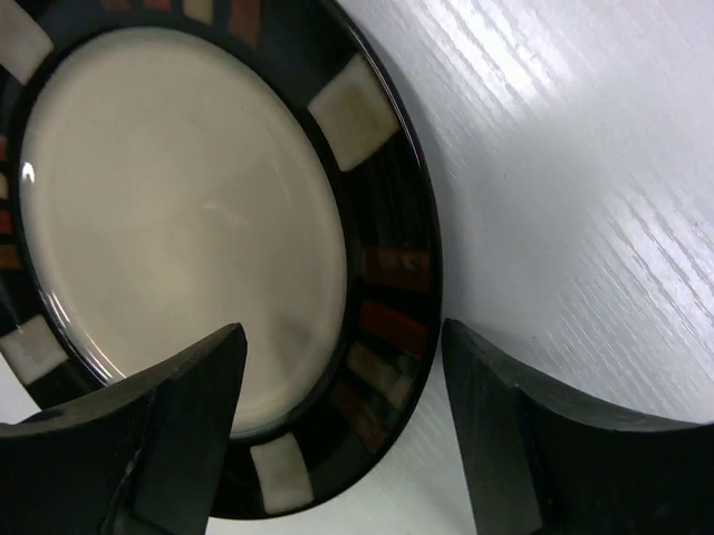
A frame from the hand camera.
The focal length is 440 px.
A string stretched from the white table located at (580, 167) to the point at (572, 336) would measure 2 in.
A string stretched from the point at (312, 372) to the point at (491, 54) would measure 5 in.
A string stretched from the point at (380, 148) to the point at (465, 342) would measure 2 in.
